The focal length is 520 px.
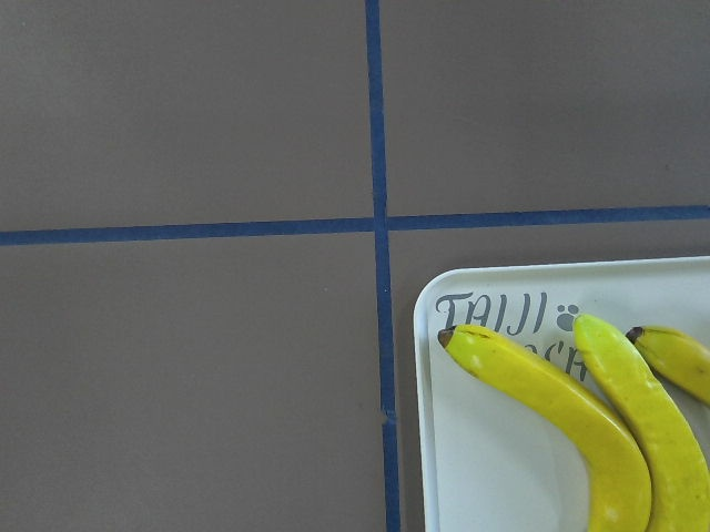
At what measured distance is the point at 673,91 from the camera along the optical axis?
36.7cm

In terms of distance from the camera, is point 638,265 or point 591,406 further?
point 638,265

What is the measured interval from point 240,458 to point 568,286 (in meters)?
0.261

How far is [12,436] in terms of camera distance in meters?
0.361

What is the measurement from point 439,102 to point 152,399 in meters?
0.291

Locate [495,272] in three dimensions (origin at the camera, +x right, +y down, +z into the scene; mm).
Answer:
(97, 2, 359)

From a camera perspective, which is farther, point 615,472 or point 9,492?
point 9,492

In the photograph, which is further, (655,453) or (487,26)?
(487,26)

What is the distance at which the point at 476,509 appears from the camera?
1.177ft

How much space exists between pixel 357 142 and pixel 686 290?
10.07 inches

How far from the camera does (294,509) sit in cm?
36.1

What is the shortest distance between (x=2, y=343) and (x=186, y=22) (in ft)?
0.857

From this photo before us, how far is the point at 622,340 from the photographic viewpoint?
1.107ft

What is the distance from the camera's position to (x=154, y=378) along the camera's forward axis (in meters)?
0.362

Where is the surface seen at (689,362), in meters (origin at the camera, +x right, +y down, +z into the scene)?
(0.216, 0.061, 0.333)

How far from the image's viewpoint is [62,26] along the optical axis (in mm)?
365

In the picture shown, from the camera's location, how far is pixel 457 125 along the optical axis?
0.366 meters

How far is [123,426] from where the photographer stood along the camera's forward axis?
1.186ft

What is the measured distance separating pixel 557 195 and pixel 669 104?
0.104m

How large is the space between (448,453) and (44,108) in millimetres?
375

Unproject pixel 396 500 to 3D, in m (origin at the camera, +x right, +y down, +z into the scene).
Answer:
(0.029, 0.162, 0.361)
